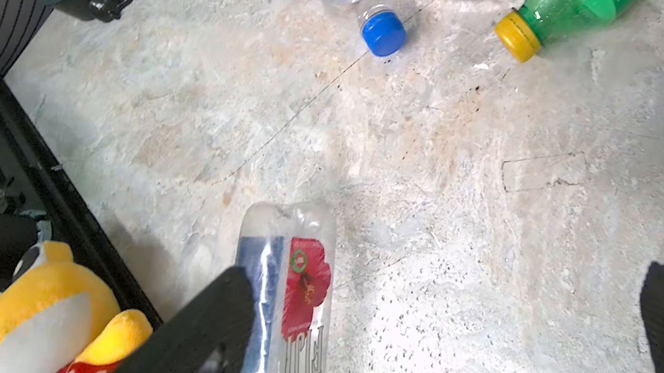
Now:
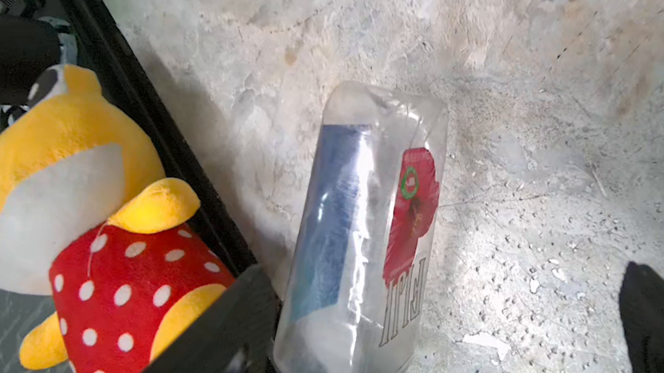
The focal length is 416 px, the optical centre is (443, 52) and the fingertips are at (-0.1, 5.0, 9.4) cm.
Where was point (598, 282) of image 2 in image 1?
[442, 312]
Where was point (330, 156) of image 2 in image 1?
[242, 253]
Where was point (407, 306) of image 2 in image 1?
[308, 363]
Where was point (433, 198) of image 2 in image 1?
[323, 275]
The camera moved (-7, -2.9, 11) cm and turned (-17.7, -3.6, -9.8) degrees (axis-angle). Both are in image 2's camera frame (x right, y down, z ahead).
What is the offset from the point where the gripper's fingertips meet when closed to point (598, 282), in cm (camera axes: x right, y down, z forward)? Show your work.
Match in image 1: (442, 312)
Lens distortion: small
Without the rotation = (442, 312) rotated by (17.7, 3.6, 9.8) degrees = (438, 157)
Disparity in x = 438 - 598 = -160 px
Pixels from centre = 438 - 443 = -5 px
Depth = (focal length * move right - pixels from centre * move ahead) / disparity = (416 * (-7) - (-5) * 11) / (-160) = (-2912 - (-55)) / (-160) = -2857 / (-160) = 17.9 cm
Right of the camera ≈ 6.6 cm
Down from the camera ≈ 9.3 cm
From the fingertips = (right, down, depth) - fingertips = (6.6, 9.3, 17.9) - (-0.1, 5.0, 9.4) = (6.7, 4.3, 8.5) cm
If I closed now, would that point be between the fingertips? no
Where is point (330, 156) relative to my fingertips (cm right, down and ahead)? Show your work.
Match in image 1: (242, 253)
Lens distortion: small, but non-square pixels can throw off triangulation
Estimated depth ≈ 17.3 cm
Right of the camera ≈ -4.7 cm
Down from the camera ≈ 4.1 cm
From the fingertips = (right, down, depth) - fingertips = (-4.7, 4.1, 17.3) - (-0.1, 5.0, 9.4) = (-4.6, -0.9, 7.9) cm
If I closed now, would that point be between the fingertips? no
